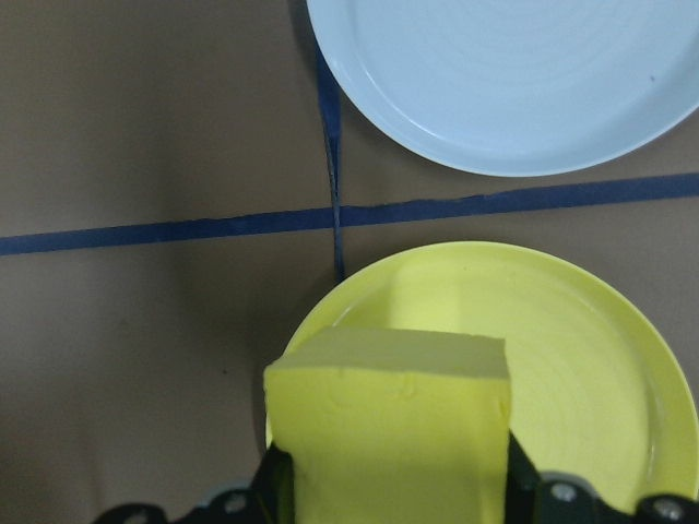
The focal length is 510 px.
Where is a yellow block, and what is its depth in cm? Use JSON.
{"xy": [389, 421], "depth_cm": 12.7}
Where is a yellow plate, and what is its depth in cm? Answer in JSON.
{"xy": [612, 359], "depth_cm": 22.7}
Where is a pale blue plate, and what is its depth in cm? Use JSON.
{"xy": [501, 76], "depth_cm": 22.2}
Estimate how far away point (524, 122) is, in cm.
22.1
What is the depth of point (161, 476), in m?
0.279
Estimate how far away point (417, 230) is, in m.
0.240
